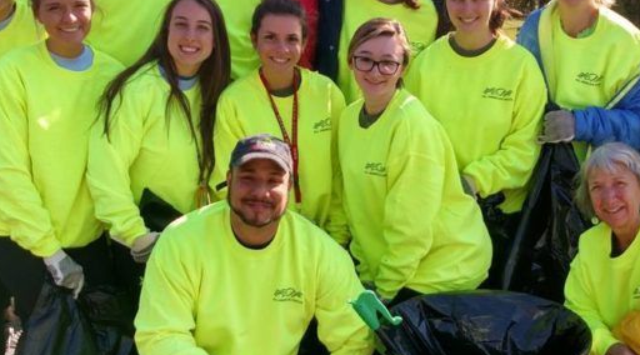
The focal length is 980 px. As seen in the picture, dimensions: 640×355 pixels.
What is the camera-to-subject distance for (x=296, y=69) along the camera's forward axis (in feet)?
12.1

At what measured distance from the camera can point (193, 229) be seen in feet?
10.2

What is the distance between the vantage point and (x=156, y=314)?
9.97 ft

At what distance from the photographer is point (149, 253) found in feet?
11.2

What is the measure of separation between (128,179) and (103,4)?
93 centimetres

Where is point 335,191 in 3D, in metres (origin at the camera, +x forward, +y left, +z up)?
(3.77, -0.06, -0.06)

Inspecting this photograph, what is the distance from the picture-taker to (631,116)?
140 inches

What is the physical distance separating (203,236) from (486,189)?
3.65 feet

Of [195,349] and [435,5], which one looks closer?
[195,349]

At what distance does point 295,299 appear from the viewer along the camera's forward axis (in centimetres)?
317

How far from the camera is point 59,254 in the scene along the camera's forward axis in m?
3.45

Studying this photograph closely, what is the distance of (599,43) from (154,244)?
1796 mm

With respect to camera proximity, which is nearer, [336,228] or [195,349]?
[195,349]

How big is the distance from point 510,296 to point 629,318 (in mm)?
397

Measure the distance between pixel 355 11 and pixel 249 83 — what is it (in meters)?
0.65

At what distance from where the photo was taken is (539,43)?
3.84 metres

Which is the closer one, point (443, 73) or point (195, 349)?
point (195, 349)

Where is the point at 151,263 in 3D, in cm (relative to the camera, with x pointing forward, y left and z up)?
(312, 53, -27)

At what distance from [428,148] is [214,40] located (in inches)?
34.7

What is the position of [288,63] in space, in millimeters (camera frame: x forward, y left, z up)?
(3564, 115, 412)

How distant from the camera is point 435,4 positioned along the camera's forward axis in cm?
405
